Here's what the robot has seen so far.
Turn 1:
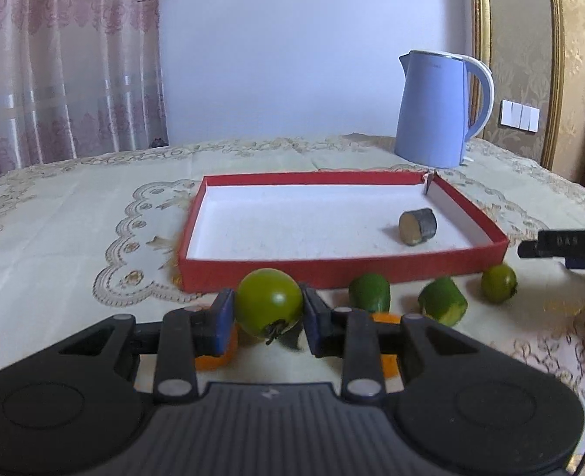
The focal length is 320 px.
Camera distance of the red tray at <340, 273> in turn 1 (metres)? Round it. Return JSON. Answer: {"answer_m": 0.25}
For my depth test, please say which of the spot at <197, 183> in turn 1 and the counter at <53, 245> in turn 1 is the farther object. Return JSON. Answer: {"answer": "spot at <197, 183> in turn 1"}
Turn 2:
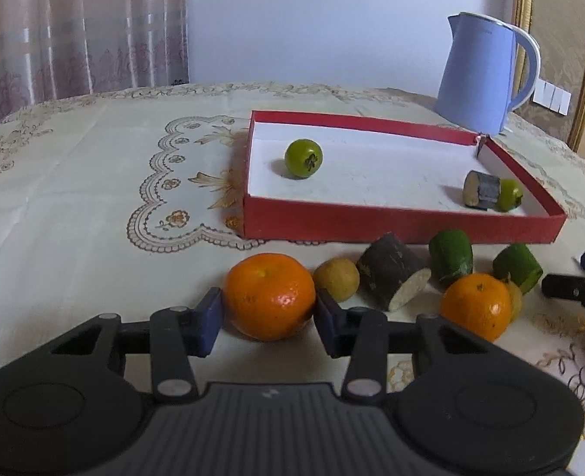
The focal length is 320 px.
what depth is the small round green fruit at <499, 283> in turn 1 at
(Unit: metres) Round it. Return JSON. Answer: {"answer_m": 0.24}
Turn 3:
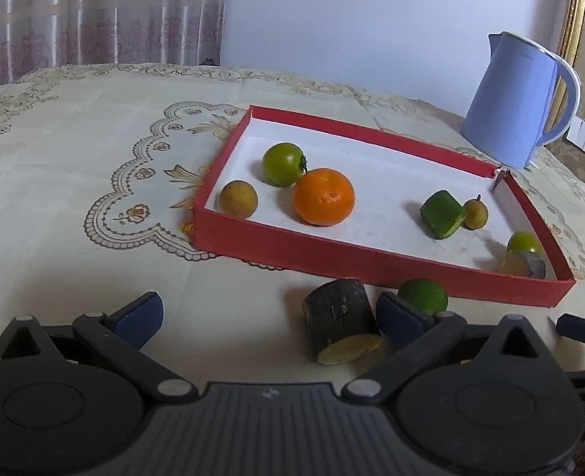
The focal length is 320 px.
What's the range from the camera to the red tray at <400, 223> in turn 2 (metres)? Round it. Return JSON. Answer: {"answer_m": 0.22}
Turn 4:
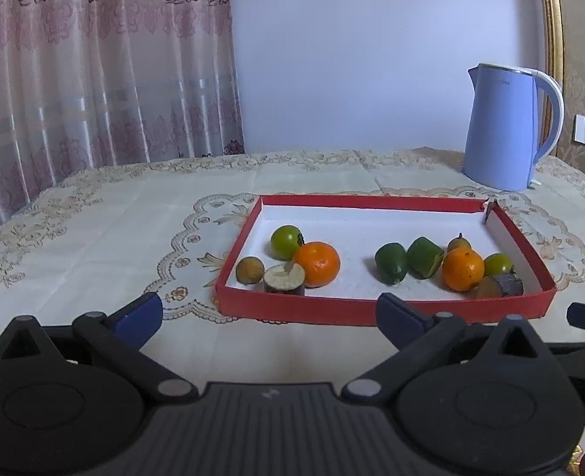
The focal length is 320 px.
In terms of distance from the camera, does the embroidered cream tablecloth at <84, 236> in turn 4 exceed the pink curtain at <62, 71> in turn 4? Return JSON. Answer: {"answer": false}
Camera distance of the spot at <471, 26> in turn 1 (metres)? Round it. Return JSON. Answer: {"answer_m": 0.81}
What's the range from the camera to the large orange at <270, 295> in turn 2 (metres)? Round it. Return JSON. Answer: {"answer_m": 0.14}
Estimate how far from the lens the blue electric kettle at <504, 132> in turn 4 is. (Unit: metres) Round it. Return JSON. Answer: {"answer_m": 0.47}
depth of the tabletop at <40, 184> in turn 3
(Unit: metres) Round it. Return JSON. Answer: {"answer_m": 0.21}
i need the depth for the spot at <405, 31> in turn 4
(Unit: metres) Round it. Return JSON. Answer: {"answer_m": 0.92}
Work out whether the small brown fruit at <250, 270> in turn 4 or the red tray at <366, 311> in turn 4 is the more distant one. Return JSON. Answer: {"answer": "small brown fruit"}
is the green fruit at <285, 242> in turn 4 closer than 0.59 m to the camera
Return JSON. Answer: {"answer": true}
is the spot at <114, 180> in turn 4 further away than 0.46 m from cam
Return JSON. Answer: {"answer": true}
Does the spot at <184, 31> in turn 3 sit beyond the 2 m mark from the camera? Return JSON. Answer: {"answer": false}
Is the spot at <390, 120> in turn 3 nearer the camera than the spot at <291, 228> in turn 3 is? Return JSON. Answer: {"answer": false}
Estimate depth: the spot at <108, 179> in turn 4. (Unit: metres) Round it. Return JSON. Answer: {"answer_m": 0.59}
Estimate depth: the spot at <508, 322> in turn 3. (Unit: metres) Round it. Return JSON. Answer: {"answer_m": 0.08}
